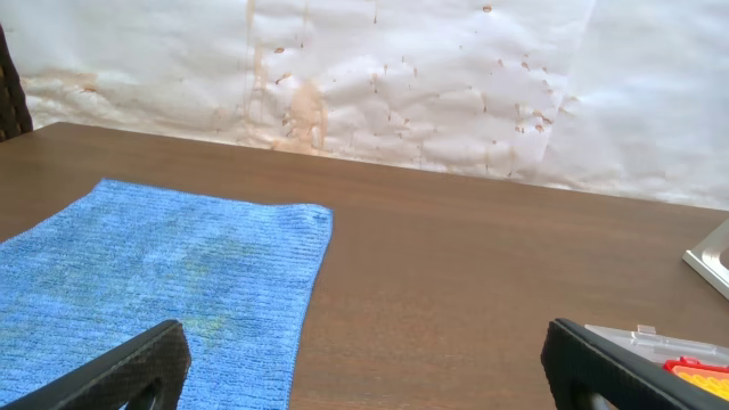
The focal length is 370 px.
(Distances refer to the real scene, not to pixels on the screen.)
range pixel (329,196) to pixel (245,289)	20.2 cm
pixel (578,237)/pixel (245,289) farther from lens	Pixel (578,237)
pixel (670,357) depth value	31.7 cm
